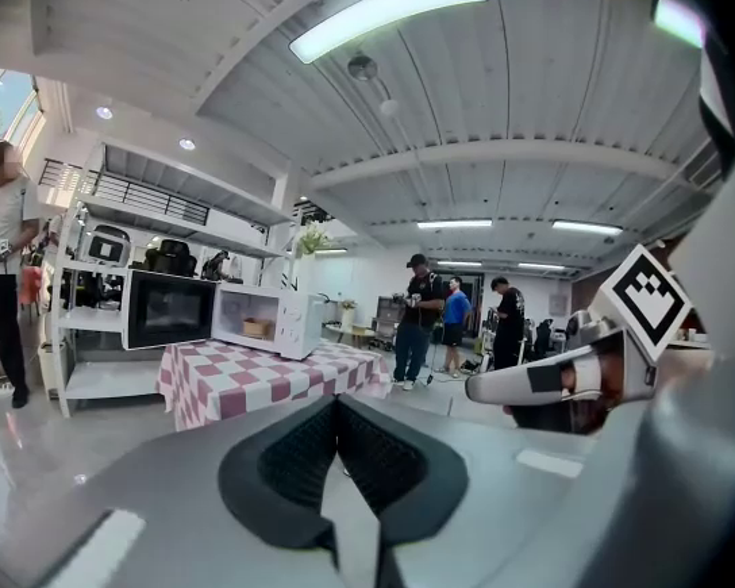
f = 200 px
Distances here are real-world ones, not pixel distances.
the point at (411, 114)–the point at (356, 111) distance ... 54 cm
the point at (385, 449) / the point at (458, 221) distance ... 341 cm
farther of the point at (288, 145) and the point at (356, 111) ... the point at (288, 145)
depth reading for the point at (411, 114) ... 164 cm
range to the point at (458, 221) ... 295 cm
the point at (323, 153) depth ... 232 cm
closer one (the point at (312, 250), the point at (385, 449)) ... the point at (385, 449)
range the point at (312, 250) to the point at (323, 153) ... 223 cm
